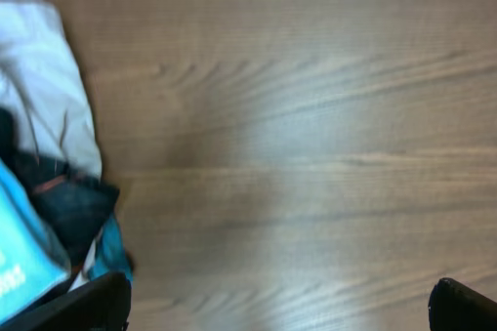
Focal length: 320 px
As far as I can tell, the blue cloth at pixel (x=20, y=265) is 23 centimetres from the camera.
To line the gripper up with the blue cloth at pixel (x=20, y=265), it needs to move 19 centimetres left.
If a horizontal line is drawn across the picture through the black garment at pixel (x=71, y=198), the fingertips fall below it.
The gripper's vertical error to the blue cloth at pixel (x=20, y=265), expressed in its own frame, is 9 centimetres down.
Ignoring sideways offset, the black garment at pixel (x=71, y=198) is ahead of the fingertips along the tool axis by 17 centimetres.
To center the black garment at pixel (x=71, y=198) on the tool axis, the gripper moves 19 centimetres left and 7 centimetres down.
